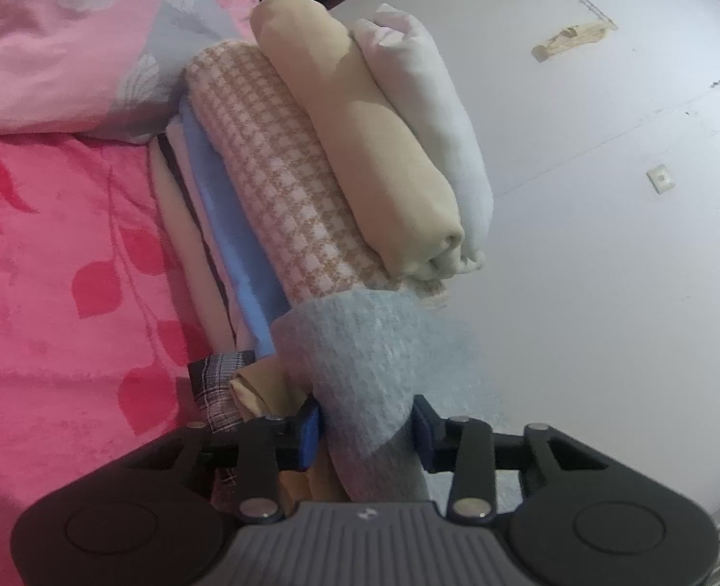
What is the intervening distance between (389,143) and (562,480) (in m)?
0.152

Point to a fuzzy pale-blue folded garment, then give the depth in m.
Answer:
(358, 355), 0.132 m

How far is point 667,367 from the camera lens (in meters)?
0.840

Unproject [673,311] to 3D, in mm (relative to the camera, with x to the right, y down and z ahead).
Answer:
(1007, 38, 841)

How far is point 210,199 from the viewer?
22.3 centimetres

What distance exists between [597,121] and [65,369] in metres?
1.397

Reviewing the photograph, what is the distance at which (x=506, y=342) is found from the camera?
104.0 centimetres

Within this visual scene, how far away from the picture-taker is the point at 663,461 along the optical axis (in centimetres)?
81.0

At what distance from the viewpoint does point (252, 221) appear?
7.75 inches

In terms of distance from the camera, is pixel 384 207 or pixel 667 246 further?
pixel 667 246

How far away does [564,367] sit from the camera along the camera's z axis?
0.972 metres

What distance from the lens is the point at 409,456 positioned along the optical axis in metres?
0.124

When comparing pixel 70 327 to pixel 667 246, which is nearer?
pixel 70 327

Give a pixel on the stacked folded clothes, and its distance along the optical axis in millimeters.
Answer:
[314, 180], 181 millimeters

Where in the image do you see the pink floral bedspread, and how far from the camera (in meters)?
(62,301), 0.158 meters

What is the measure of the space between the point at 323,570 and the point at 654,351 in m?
1.255

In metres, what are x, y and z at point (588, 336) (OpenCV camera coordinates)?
(0.700, 0.124, 0.950)

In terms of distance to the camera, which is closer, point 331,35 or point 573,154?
point 331,35

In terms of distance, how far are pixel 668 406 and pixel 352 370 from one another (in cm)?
127.8

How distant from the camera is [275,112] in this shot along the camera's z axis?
19.2 centimetres
